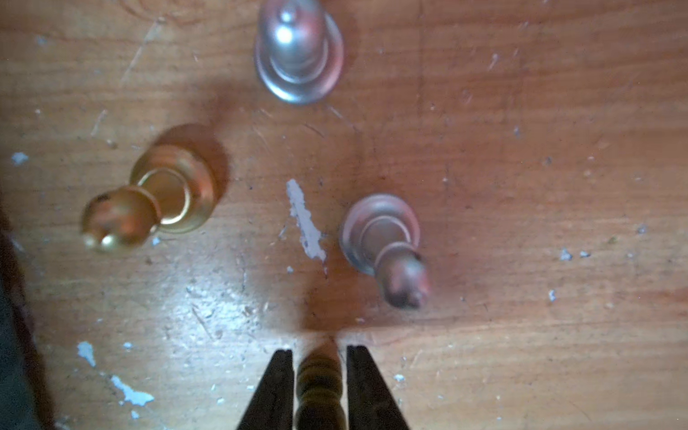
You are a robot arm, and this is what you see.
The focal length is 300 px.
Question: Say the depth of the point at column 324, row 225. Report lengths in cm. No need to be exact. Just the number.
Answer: 10

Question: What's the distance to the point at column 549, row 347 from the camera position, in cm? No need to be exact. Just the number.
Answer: 13

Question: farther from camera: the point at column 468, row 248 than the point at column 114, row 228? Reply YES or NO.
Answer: YES

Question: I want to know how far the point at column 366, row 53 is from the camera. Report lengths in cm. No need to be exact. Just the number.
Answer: 9

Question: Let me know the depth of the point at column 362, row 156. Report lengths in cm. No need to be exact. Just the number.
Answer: 10

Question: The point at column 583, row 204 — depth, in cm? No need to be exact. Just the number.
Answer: 11

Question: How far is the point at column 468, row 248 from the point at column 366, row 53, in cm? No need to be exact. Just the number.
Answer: 7

